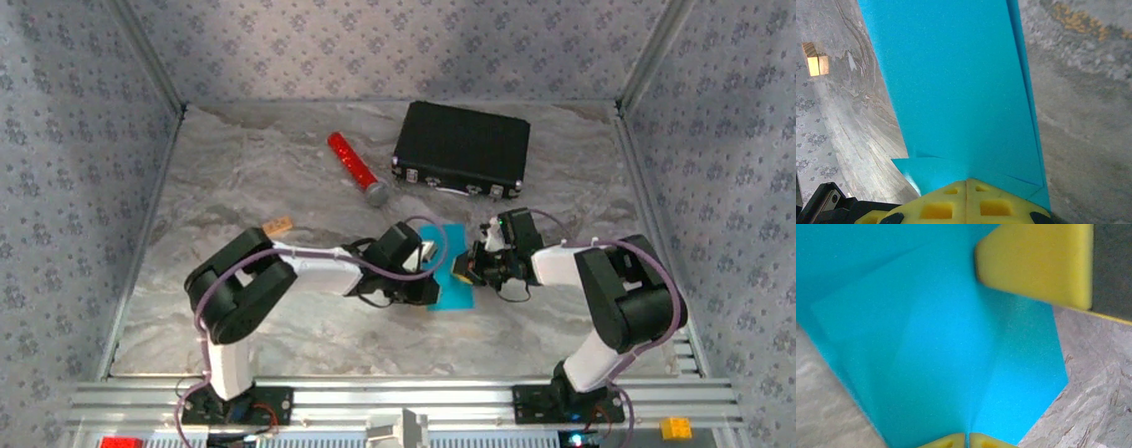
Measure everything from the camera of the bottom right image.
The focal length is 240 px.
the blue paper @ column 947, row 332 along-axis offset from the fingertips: 1.1 cm.
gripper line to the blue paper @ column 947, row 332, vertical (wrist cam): Up by 4.3 cm.
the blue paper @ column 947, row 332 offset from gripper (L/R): Left by 0.7 cm.
